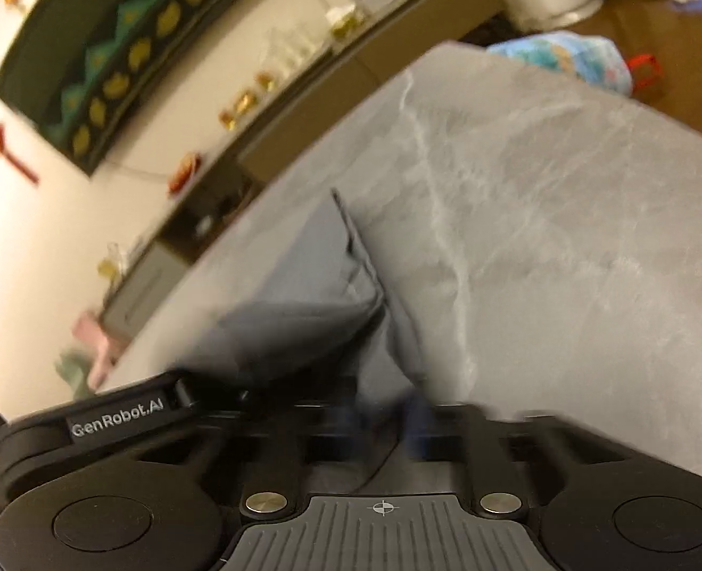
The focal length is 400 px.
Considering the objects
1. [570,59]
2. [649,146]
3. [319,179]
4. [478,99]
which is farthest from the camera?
[570,59]

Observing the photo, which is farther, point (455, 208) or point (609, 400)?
point (455, 208)

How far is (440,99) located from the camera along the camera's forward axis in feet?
1.109

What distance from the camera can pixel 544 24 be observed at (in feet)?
3.719

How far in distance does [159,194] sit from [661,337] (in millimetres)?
2036

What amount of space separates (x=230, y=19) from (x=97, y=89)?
2.106 ft

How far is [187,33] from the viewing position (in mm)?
1272

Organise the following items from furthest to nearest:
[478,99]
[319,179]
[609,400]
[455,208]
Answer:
[319,179] → [478,99] → [455,208] → [609,400]

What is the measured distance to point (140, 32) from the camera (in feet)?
3.974

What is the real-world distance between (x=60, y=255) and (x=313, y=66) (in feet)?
5.737

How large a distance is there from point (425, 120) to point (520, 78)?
0.096m

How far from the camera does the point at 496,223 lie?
199 mm

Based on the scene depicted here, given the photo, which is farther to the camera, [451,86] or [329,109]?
[329,109]

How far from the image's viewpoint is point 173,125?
62.52 inches

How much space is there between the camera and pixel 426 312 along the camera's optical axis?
0.200 meters

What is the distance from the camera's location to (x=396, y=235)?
25.8 centimetres

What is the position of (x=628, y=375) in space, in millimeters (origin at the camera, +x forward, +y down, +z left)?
(110, 30, -95)

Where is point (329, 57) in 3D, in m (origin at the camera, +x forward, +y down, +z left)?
(1.259, -0.815, 0.095)

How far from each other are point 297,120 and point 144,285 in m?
1.022

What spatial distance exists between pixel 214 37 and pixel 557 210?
1.722 metres

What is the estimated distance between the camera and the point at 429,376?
17.5 cm

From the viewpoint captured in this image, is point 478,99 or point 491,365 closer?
point 491,365

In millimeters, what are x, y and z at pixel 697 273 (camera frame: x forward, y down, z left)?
(105, -6, -127)
